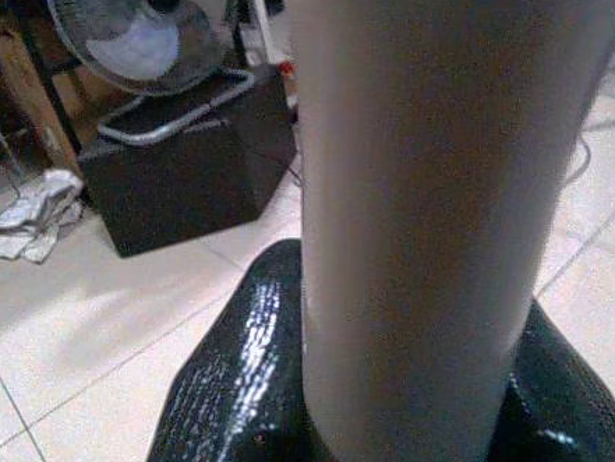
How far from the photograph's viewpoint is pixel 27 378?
1.109 metres

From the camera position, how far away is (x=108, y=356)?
3.672ft

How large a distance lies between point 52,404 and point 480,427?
45.14 inches

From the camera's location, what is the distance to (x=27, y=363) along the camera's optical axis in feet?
3.744

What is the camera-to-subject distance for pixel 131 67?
1176mm

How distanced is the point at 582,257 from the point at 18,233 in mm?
1331

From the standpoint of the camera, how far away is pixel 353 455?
5.8 centimetres

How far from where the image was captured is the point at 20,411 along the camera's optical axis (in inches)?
41.42

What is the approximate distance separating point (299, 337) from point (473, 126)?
30mm

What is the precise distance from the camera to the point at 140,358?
3.627 feet

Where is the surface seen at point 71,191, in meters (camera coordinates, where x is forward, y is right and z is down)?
(1.504, -0.620, -0.103)

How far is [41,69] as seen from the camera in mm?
1246

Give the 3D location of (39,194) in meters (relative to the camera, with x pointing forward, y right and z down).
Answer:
(1.463, -0.685, -0.093)

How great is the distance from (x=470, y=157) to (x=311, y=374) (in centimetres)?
2.7

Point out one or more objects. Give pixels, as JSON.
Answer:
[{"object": "pale handle", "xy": [433, 154]}]
